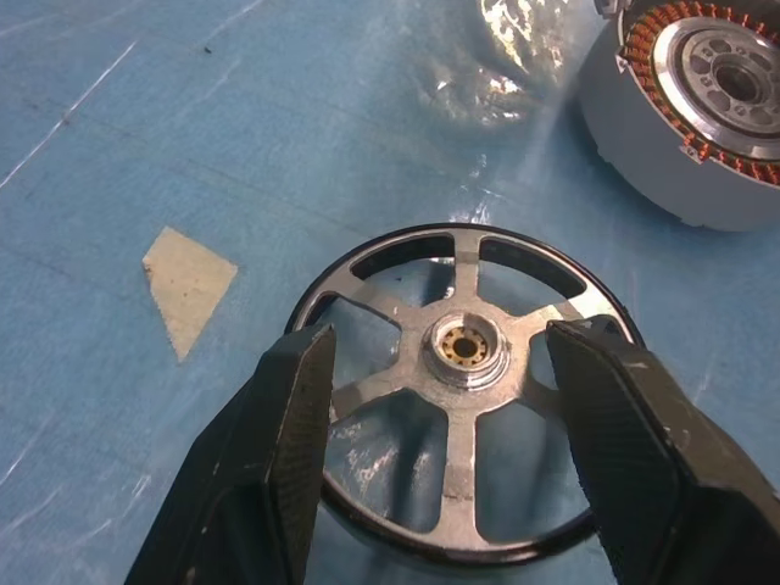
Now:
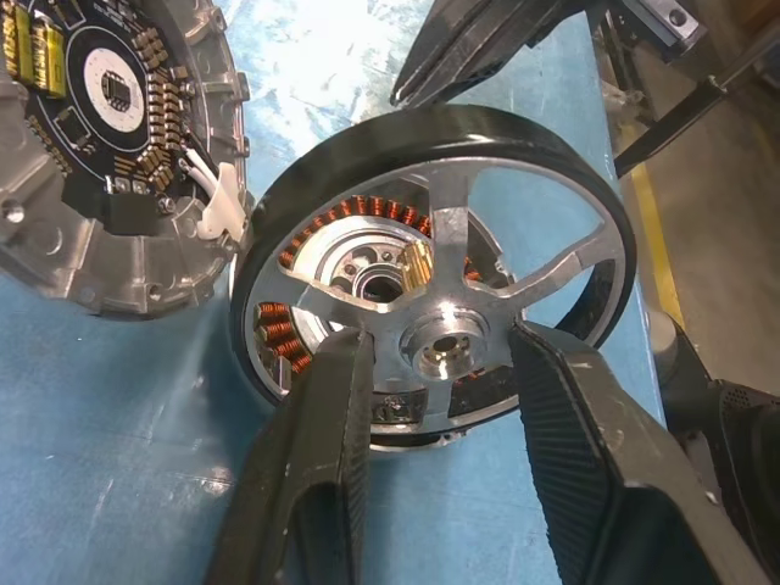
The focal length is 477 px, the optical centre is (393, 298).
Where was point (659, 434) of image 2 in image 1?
on the gripper
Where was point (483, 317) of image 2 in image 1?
moved
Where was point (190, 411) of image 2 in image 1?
[537, 163]
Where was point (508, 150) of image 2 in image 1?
moved
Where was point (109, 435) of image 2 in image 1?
[479, 166]
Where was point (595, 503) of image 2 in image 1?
on the gripper
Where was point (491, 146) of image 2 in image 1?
moved
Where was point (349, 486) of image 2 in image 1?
on the gripper
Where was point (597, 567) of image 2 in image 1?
on the gripper
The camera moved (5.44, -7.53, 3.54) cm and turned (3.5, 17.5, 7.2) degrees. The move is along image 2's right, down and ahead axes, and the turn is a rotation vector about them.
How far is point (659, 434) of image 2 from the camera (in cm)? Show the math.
Match in image 1: it moves with the camera, so can't triangulate
Depth ≈ 6.1 cm
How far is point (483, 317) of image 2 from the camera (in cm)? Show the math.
Match in image 1: it moved, so can't triangulate
Depth ≈ 10.0 cm
